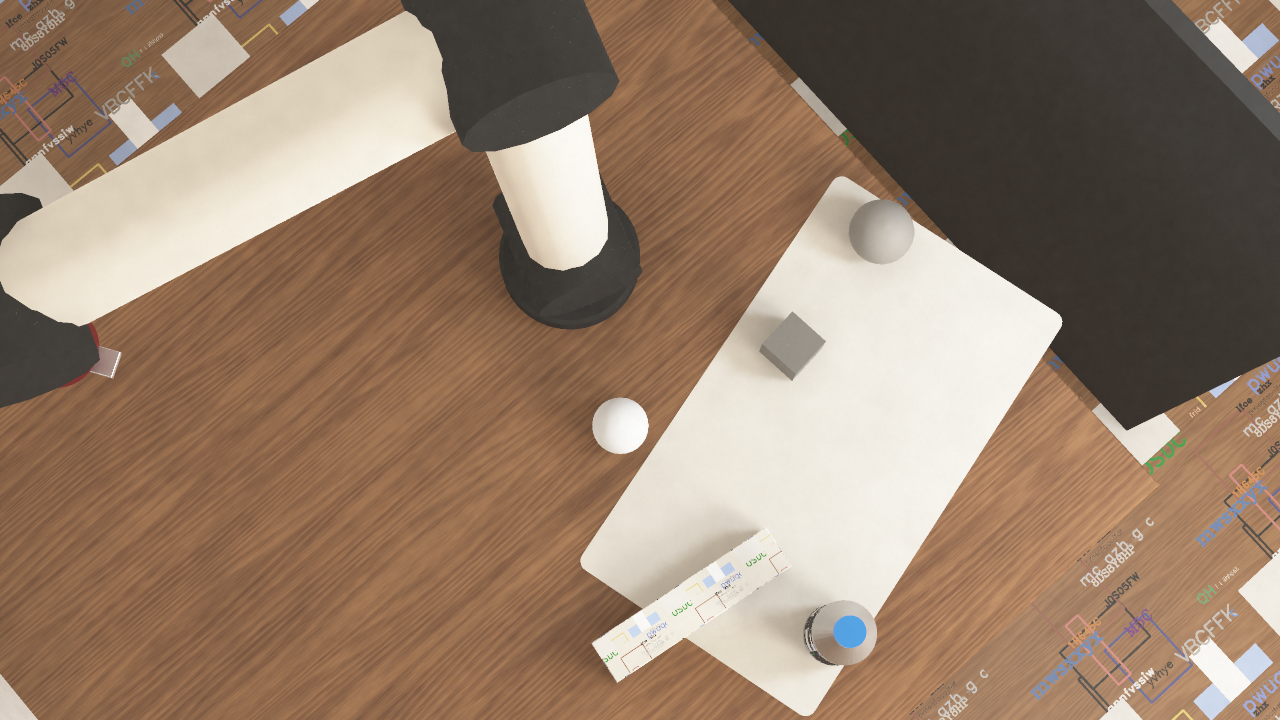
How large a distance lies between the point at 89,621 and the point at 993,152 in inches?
50.64

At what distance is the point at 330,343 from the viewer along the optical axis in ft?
6.46

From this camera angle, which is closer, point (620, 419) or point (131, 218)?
point (131, 218)

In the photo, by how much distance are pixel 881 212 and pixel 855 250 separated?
5.1 centimetres

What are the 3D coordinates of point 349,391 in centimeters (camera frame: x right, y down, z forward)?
(-29.8, 3.2, 196.1)

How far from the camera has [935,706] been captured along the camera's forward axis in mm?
2816

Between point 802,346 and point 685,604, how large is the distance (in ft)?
0.93

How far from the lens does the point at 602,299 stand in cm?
194.3

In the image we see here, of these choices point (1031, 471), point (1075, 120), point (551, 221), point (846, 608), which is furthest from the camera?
point (1075, 120)

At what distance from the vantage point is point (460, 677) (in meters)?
1.92

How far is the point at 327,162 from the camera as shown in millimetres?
1248

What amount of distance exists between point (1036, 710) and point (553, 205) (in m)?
1.55

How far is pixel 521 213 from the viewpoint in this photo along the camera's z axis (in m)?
1.61

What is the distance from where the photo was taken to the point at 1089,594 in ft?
9.33

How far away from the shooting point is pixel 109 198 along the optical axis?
1.28 meters

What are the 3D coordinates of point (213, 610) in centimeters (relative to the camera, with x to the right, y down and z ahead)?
(-42.9, 25.2, 192.4)

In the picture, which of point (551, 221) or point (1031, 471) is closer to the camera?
point (551, 221)
